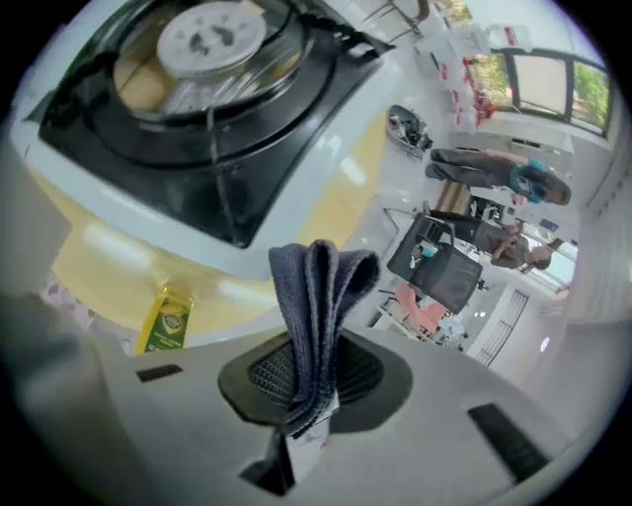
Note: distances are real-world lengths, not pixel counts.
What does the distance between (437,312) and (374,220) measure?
5.567 ft

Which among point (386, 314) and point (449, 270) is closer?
point (449, 270)

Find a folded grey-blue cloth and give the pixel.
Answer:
(319,316)

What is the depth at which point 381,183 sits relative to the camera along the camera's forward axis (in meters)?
1.181

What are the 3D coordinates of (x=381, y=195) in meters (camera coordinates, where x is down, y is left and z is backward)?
(-0.479, -0.584, -1.238)

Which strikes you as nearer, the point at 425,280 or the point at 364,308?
the point at 425,280

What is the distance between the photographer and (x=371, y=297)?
191.6 cm

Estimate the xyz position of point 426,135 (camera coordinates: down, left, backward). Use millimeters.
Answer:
(-1072, -1041, -1020)

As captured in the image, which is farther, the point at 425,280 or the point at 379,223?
the point at 379,223

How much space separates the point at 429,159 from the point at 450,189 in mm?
891

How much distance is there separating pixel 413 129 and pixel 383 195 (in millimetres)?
649

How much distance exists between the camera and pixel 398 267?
100.3 centimetres

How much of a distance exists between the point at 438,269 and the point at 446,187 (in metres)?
1.696

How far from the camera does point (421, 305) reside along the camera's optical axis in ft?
5.444

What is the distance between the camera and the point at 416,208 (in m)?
1.586

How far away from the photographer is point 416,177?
4.509ft

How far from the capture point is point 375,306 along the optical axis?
2.077 metres

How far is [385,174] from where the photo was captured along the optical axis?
45.79 inches
